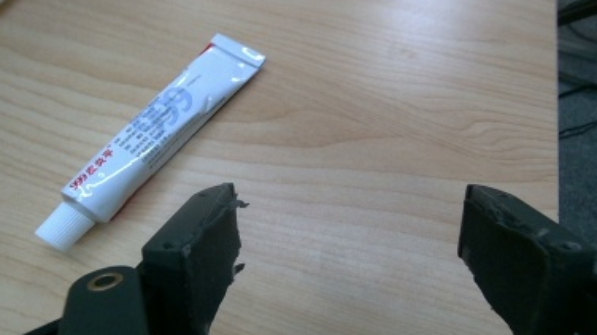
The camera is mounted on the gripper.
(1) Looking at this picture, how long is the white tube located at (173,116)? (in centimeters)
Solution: 13.3 cm
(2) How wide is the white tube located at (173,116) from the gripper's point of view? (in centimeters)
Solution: 2.3 cm
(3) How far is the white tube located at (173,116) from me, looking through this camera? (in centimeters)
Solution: 16.3 cm
